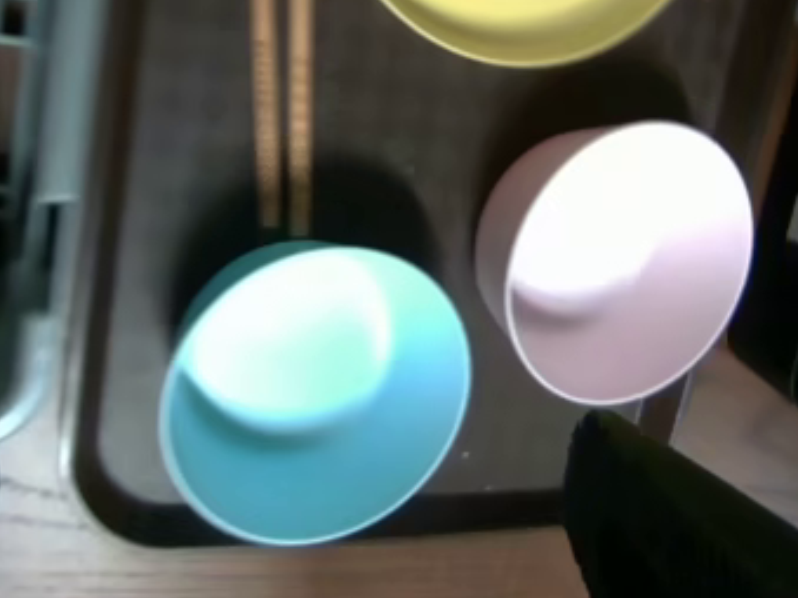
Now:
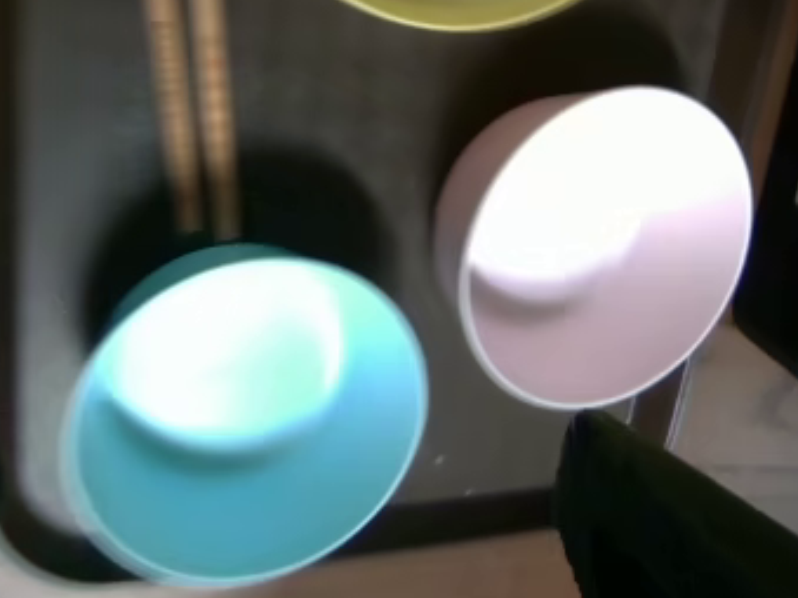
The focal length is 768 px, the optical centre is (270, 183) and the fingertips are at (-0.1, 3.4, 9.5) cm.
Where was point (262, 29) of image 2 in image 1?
[343, 55]
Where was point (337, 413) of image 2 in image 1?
[383, 400]
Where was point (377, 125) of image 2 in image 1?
[434, 146]
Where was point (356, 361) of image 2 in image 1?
[403, 352]
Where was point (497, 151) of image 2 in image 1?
[541, 171]
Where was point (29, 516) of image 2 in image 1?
[107, 482]
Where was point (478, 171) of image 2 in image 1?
[523, 188]
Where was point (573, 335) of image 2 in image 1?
[593, 343]
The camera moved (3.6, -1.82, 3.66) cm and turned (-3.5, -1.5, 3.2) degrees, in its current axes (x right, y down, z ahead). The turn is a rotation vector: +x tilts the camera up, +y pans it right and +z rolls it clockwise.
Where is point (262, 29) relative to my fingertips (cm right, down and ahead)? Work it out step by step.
Same point in image 1: (343, 55)
Lens distortion: small
With the camera's turn undone = (343, 55) rotated by (3.5, 1.5, -3.2) degrees = (356, 1)
Parallax in x = 356 - 262 = 94 px
Pixels from centre = 356 - 270 = 86 px
Depth = (focal length * move right - pixels from centre * move ahead) / parallax = (768 * 3.6 - 86 * 3.66) / 94 = (2764.8 - 314.76) / 94 = 2450.04 / 94 = 26.1 cm
Right of the camera = (x - centre x) * depth / focal length = (262 - 270) * 26.1 / 768 = -0.3 cm
Down from the camera = (y - centre y) * depth / focal length = (29 - 183) * 26.1 / 768 = -5.2 cm
From the fingertips = (right, down, depth) - fingertips = (-0.3, -5.2, 26.1) - (-0.1, 3.4, 9.5) = (-0.2, -8.6, 16.6) cm
Would the fingertips close on that exact spot? no
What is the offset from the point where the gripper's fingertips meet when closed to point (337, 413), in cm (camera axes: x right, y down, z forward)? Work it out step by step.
Same point in image 1: (383, 400)
Lens distortion: small
With the camera's turn undone = (383, 400) rotated by (3.5, 1.5, -3.2) degrees = (412, 344)
Parallax in x = 412 - 337 = 75 px
Pixels from centre = 412 - 270 = 142 px
Depth = (focal length * move right - pixels from centre * move ahead) / parallax = (768 * 3.6 - 142 * 3.66) / 75 = (2764.8 - 519.72) / 75 = 2245.08 / 75 = 29.9 cm
Right of the camera = (x - centre x) * depth / focal length = (337 - 270) * 29.9 / 768 = 2.6 cm
Down from the camera = (y - centre y) * depth / focal length = (413 - 183) * 29.9 / 768 = 9.0 cm
From the fingertips = (right, down, depth) - fingertips = (2.6, 9.0, 29.9) - (-0.1, 3.4, 9.5) = (2.7, 5.6, 20.4) cm
Would the fingertips close on that exact spot? no
